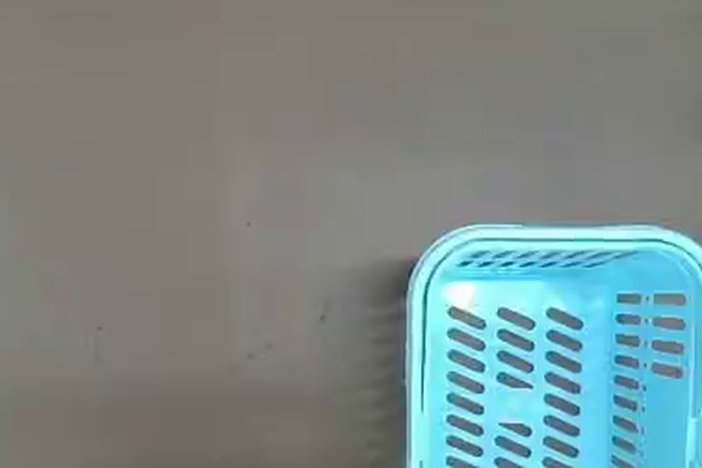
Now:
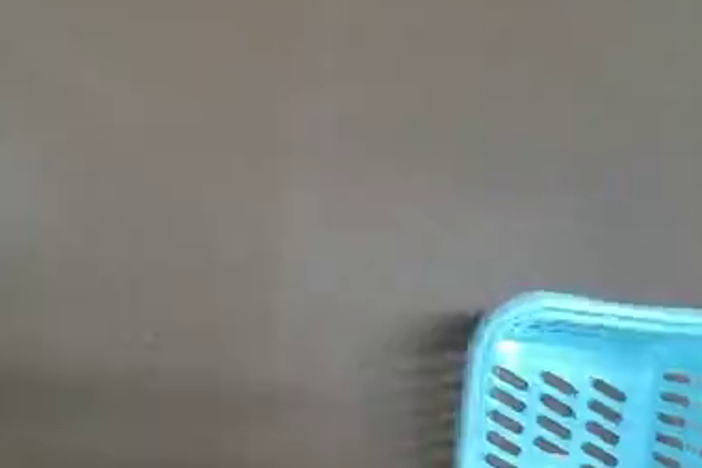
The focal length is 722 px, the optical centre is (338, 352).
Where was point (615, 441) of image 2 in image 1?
[577, 368]
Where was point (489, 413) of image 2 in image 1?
[448, 354]
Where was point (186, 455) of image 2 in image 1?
[157, 429]
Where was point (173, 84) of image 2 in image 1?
[98, 63]
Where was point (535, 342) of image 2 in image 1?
[487, 279]
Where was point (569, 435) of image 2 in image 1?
[531, 368]
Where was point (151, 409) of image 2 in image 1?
[117, 388]
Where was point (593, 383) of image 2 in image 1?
[549, 313]
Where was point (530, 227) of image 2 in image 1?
[469, 165]
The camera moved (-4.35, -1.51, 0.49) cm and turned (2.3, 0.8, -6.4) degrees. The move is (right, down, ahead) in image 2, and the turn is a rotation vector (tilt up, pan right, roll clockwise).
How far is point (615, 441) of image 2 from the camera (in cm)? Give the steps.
Match in image 1: (577, 368)
Lens distortion: small
With the camera's turn undone = (577, 368) rotated by (-2.3, -0.8, 6.4) degrees = (562, 423)
Disparity in x = 562 - 615 = -53 px
Pixels from centre = 562 - 338 = 224 px
Depth = (focal length · move right - pixels from centre · move ahead) / disparity = (722 · (-4.35) - 224 · 0.49) / (-53) = (-3140.7 - 109.76) / (-53) = -3250.46 / (-53) = 61.3 cm
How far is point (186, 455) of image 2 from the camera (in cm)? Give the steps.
Match in image 1: (157, 429)
Lens distortion: small
With the camera's turn undone = (157, 429) rotated by (-2.3, -0.8, 6.4) degrees = (136, 437)
Disparity in x = 136 - 186 = -50 px
Pixels from centre = 136 - 338 = -202 px
Depth = (focal length · move right - pixels from centre · move ahead) / disparity = (722 · (-4.35) - (-202) · 0.49) / (-50) = (-3140.7 - (-98.98)) / (-50) = -3041.72 / (-50) = 60.8 cm
